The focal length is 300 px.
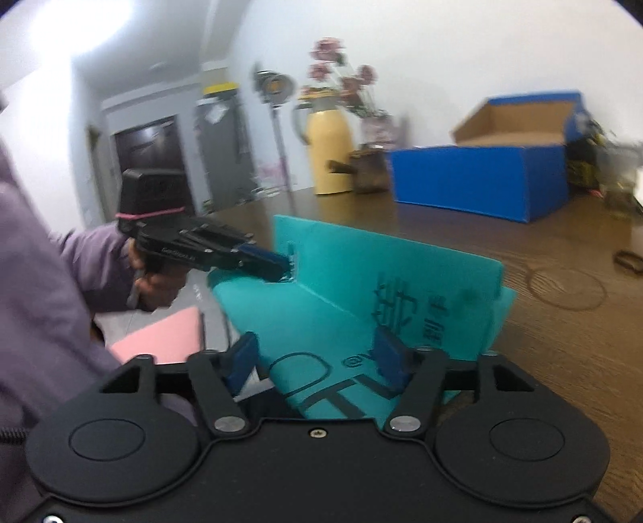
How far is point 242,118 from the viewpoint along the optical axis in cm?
317.5

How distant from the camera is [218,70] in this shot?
10.830ft

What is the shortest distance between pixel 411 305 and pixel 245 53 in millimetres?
3207

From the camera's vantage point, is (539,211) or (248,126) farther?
(248,126)

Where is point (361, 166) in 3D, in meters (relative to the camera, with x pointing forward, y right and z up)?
(0.729, 0.112, 0.254)

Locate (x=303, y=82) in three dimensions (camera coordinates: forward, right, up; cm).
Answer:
(163.2, -9.0, 115.7)

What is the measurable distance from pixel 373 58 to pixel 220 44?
2.901 metres

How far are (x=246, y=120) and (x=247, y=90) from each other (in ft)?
1.434

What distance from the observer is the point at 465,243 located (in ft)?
1.031

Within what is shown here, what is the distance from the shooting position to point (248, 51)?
7.651ft

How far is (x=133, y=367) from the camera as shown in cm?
7.4

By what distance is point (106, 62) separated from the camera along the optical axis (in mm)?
2508

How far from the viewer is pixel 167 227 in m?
0.281

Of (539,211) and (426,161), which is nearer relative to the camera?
(539,211)

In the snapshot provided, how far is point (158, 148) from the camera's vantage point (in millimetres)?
4069

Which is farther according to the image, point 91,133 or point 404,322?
point 91,133

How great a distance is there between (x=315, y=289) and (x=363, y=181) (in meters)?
0.581
